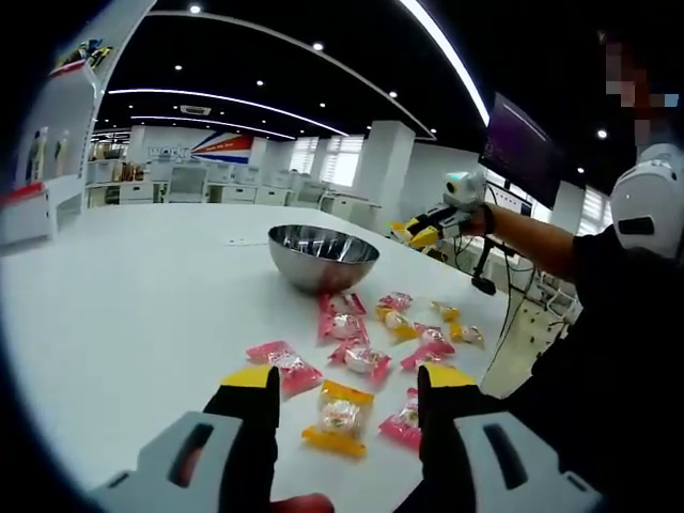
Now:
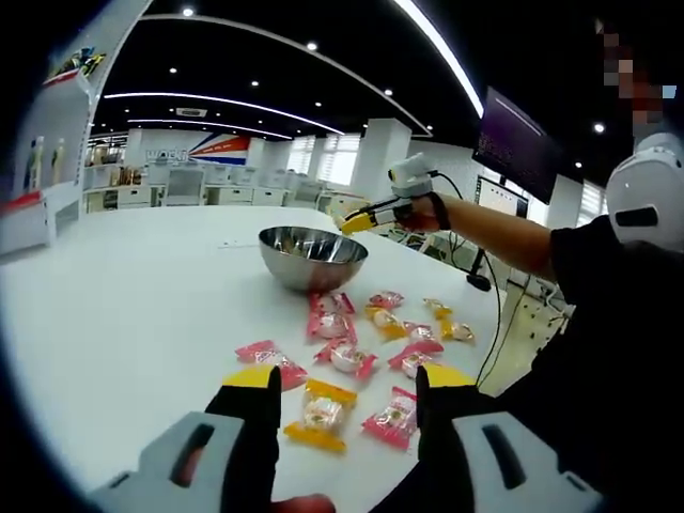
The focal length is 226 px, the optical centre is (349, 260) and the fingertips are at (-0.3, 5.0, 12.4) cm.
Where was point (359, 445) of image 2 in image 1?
[378, 447]
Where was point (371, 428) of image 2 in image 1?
[388, 430]
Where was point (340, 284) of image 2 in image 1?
[351, 284]
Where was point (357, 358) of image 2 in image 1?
[372, 359]
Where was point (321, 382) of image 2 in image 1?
[337, 383]
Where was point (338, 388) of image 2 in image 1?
[354, 389]
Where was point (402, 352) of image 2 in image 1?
[414, 353]
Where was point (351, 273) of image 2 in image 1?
[362, 273]
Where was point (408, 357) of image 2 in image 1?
[421, 358]
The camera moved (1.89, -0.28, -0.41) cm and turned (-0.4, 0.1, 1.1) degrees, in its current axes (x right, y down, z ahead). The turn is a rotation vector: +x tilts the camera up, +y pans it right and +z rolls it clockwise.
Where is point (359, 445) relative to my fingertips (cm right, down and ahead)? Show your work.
Match in image 1: (378, 447)
Lens distortion: too large to triangulate
Depth by eye ≈ 15.2 cm
Right of the camera ≈ 0.9 cm
Down from the camera ≈ 16.6 cm
From the fingertips = (right, down, depth) − fingertips = (0.9, 16.6, 15.2) − (-0.3, 5.0, 12.4) = (1.2, 11.6, 2.8) cm
Between the fingers? no
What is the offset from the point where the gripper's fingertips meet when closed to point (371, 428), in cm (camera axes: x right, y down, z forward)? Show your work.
Match in image 1: (388, 430)
Lens distortion: too large to triangulate
Depth by eye ≈ 16.6 cm
Right of the camera ≈ 2.0 cm
Down from the camera ≈ 15.5 cm
From the fingertips = (right, down, depth) − fingertips = (2.0, 15.5, 16.6) − (-0.3, 5.0, 12.4) = (2.3, 10.5, 4.2) cm
Between the fingers? no
